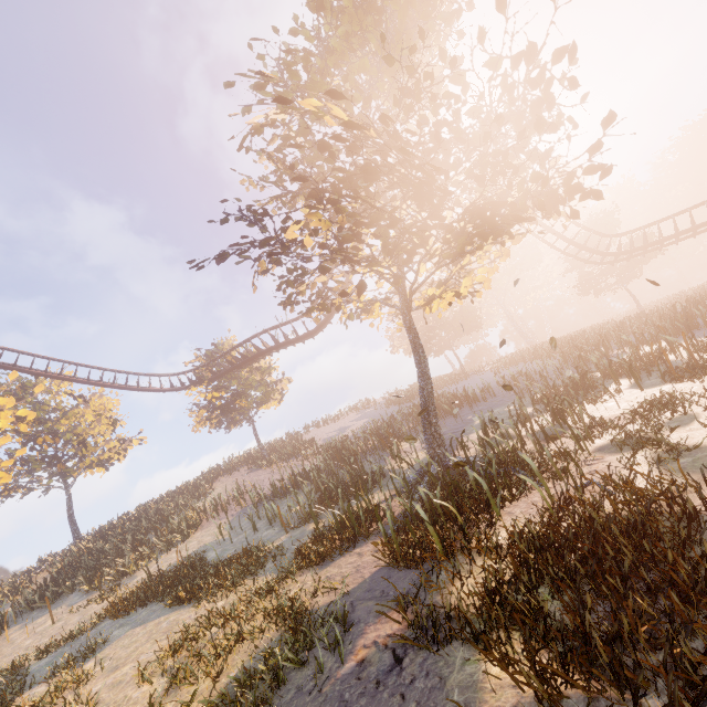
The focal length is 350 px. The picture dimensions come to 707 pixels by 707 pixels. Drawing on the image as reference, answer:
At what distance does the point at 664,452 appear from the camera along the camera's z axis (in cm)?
660

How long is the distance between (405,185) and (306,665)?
29.8 feet

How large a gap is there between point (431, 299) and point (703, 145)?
3268 inches

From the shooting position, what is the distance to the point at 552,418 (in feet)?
39.4

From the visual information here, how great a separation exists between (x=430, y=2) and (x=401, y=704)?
626 inches

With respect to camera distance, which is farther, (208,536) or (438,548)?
(208,536)

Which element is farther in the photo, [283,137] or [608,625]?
[283,137]

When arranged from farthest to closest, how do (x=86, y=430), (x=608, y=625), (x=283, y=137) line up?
(x=86, y=430) > (x=283, y=137) > (x=608, y=625)

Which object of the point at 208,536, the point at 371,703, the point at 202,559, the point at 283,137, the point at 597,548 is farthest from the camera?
the point at 208,536

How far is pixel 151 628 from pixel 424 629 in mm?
8445

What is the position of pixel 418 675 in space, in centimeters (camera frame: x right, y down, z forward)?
(73, 363, 399)

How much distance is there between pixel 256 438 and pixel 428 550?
26807mm

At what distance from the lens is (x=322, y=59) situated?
10.1m

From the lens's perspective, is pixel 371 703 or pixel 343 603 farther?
pixel 343 603

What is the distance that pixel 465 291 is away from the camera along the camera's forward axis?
47.6 feet

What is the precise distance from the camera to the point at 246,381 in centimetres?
3081

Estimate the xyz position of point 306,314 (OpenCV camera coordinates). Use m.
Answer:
(-1.73, -1.44, 13.01)

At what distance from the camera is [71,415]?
86.3 feet

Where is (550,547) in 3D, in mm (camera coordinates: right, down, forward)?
(2756, 2710, 4941)

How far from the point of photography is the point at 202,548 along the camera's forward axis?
601 inches

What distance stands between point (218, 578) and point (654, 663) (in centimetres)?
1117

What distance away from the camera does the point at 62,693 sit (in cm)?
763

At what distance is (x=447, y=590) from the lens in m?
5.16
